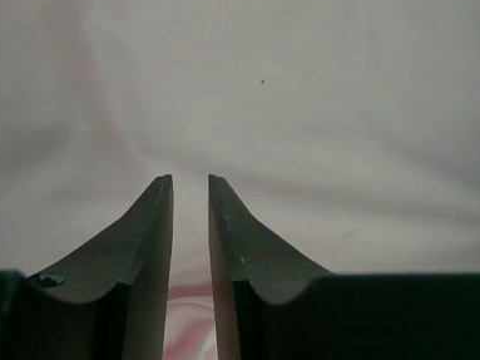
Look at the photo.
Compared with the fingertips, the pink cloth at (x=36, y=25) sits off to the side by 7.4 cm to the left.
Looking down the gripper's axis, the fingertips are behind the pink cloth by 10.5 cm.
